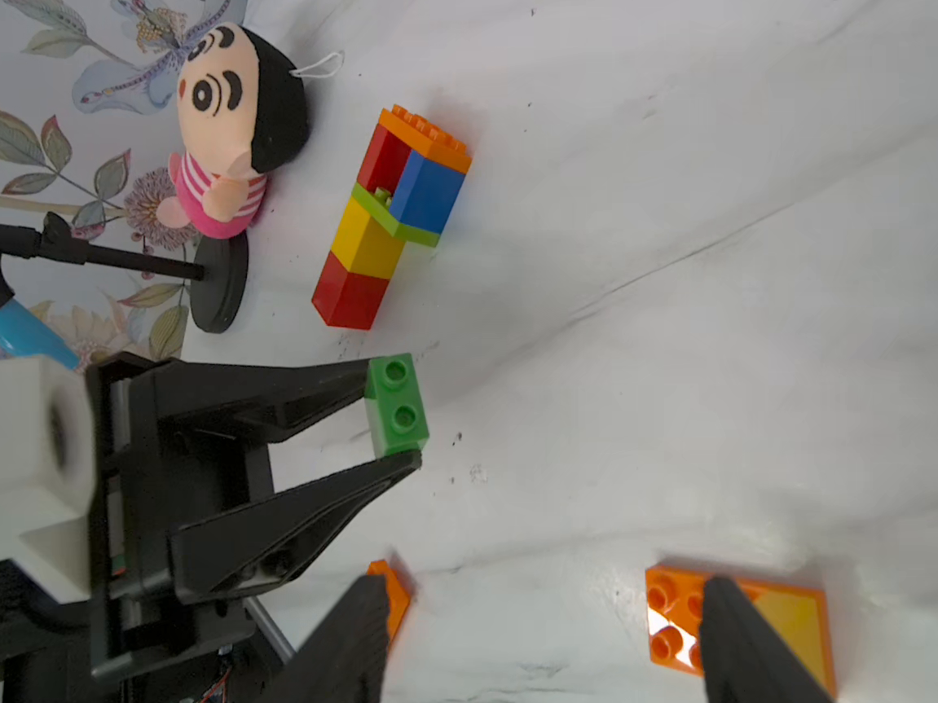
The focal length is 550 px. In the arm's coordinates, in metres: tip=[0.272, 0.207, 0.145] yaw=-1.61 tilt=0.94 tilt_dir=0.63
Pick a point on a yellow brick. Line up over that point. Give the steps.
Yellow brick: pixel (367, 250)
Spot straight below the gripper: (787, 528)
Error right in the image ≈ -0.236 m
Error up in the image ≈ 0.137 m
Image right, in the arm's axes = (cos(yaw), sin(yaw)) = (cos(-1.61), sin(-1.61)) = (-0.039, -0.999)
Image up, in the arm's axes = (-sin(yaw), cos(yaw)) = (0.999, -0.039)
Move = error right · image right + error up · image up = -0.236 · (-0.039, -0.999) + 0.137 · (0.999, -0.039) = (0.146, 0.230) m
Goal = tip + move = (0.272, 0.207) + (0.146, 0.230) = (0.418, 0.437) m
Length of the move = √(0.146² + 0.230²) = 0.272 m
Already lined up (within 0.02 m)? 0.272 ≥ 0.02, so no
